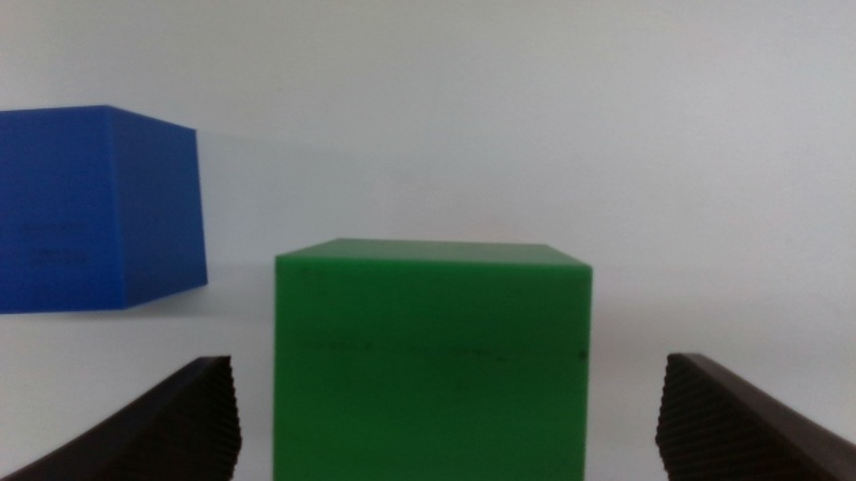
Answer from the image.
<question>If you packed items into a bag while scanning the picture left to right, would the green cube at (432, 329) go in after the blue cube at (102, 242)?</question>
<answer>yes</answer>
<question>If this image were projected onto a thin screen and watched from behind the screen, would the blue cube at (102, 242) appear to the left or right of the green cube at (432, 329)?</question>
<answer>right</answer>
